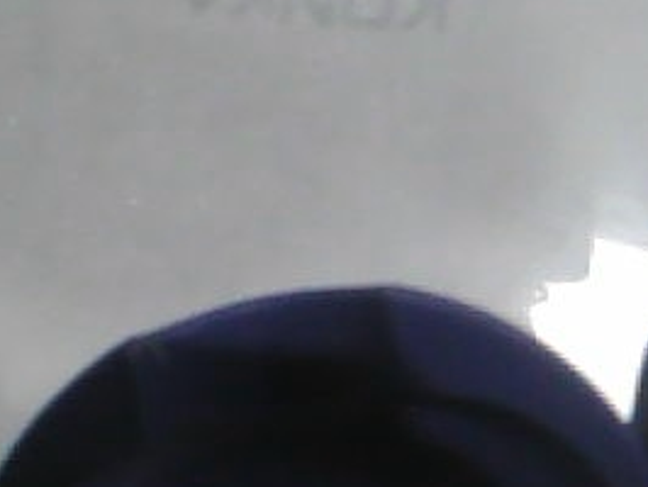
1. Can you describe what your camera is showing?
A blurry view of a plain grey surface with faint lettering at the top, a dark blue rounded shape at the bottom and a bright white patch on the right.
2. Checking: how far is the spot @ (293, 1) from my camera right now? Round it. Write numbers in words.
fifteen centimetres
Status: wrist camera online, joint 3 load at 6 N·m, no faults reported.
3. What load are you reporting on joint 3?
6 N·m
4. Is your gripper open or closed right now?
Can't tell from this view
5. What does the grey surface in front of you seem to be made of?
It looks like smooth metal or plastic, but the blur makes it hard to be sure.
